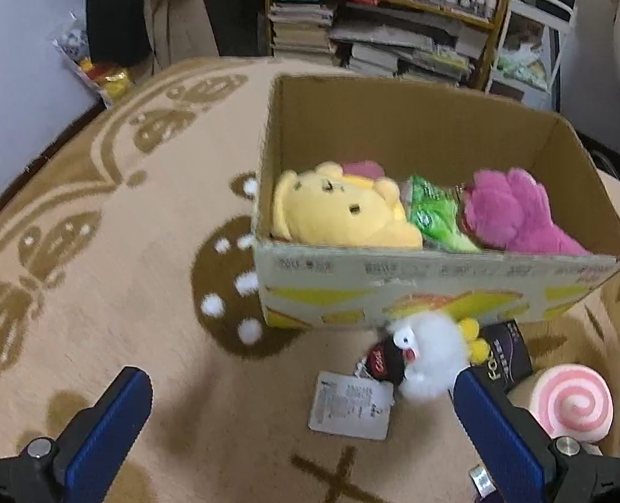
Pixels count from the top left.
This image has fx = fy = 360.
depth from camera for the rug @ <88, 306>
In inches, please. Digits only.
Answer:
9.6
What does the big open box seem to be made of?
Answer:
It seems to be made of cardboard.
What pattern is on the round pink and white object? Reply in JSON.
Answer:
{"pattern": "swirl"}
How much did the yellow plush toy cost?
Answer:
Can't tell from the photo.
